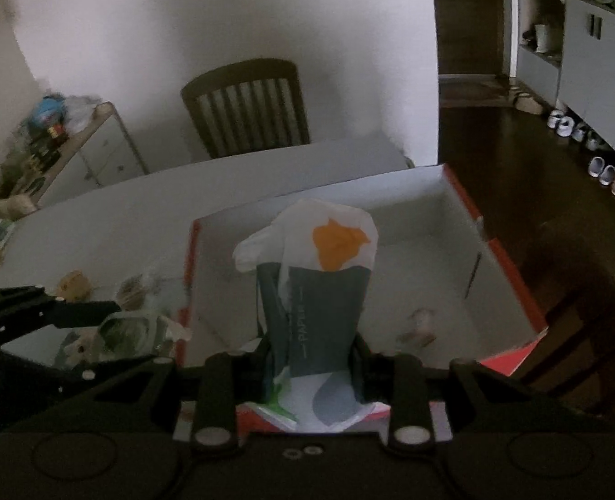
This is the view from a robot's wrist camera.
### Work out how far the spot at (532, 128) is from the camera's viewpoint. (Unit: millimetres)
1788

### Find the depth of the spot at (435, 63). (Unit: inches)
40.8

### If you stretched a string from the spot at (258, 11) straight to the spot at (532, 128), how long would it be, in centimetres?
186.8

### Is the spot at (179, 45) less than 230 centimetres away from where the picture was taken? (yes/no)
Yes

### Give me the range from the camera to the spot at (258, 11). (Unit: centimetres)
92.5

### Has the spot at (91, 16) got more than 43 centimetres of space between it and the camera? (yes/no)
Yes

